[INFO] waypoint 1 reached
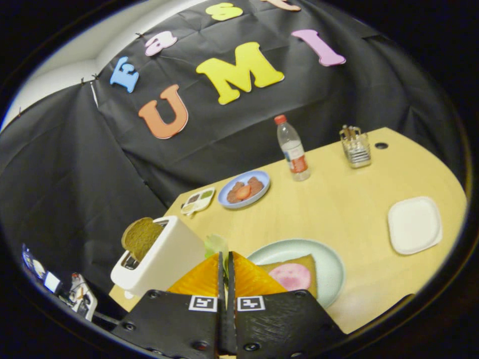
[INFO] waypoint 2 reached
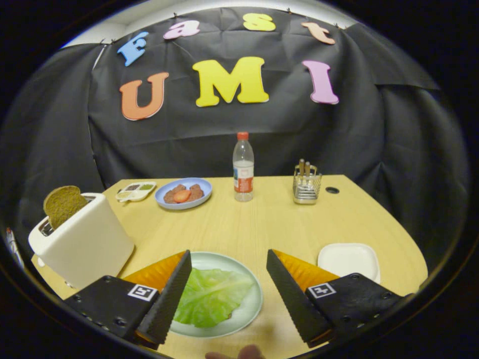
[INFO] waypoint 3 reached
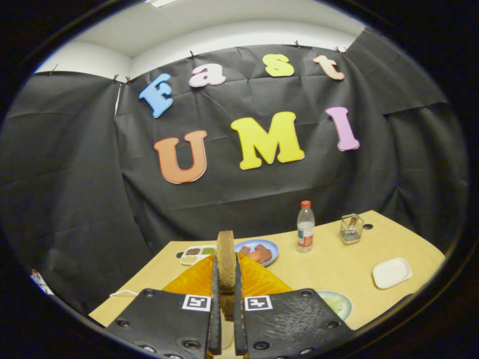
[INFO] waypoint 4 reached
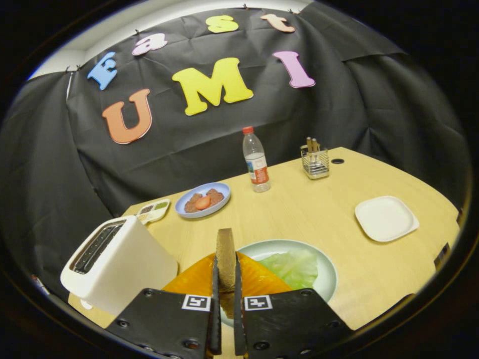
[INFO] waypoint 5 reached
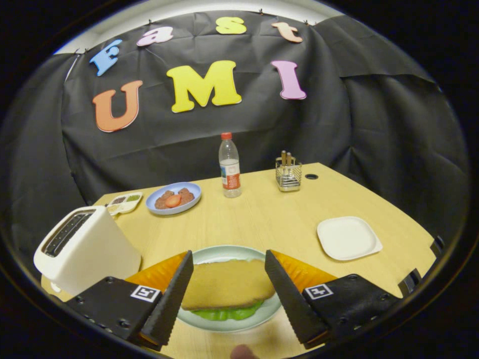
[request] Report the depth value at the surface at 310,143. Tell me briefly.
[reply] Somewhere near 903 millimeters.
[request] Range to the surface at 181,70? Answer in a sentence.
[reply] I'd estimate 604 millimeters.
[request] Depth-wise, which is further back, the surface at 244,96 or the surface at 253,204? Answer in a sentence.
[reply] I'd go with the surface at 244,96.
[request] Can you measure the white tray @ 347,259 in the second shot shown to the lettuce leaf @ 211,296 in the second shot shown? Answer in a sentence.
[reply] They're about 265 millimeters apart.
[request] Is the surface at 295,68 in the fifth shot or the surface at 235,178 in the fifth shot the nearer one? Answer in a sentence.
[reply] The surface at 235,178 in the fifth shot is in front.
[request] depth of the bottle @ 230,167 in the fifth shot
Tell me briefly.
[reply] Approximately 501 millimeters.
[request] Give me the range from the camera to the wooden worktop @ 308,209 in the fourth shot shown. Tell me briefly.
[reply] About 375 millimeters from the camera.
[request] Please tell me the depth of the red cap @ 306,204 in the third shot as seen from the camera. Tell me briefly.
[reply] Maybe 513 millimeters.
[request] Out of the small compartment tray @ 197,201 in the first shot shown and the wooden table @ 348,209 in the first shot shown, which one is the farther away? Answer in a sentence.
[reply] The farther one is the small compartment tray.
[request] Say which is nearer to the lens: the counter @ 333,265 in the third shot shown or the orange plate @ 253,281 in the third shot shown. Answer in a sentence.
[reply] I'd say the orange plate.
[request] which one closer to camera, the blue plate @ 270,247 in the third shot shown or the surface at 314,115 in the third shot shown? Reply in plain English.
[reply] Going with the blue plate @ 270,247 in the third shot shown.
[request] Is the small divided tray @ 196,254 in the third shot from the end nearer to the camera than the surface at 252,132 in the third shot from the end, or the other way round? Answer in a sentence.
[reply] The small divided tray @ 196,254 in the third shot from the end is nearer.
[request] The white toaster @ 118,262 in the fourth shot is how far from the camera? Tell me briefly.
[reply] 131 millimeters from the camera.
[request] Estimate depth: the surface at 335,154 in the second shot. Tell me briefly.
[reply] About 787 millimeters.
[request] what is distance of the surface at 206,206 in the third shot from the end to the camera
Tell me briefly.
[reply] About 857 millimeters.
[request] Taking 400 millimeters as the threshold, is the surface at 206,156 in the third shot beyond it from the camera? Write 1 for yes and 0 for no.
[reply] 1
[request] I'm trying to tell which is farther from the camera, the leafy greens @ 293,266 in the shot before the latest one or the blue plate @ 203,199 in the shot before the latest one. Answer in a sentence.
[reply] That would be the blue plate.
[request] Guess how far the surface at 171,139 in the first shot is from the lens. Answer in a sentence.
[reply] I'd say 829 millimeters.
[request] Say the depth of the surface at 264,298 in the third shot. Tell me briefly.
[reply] 60 millimeters or so.
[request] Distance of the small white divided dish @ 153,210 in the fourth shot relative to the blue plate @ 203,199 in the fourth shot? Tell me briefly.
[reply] Just about 228 millimeters.
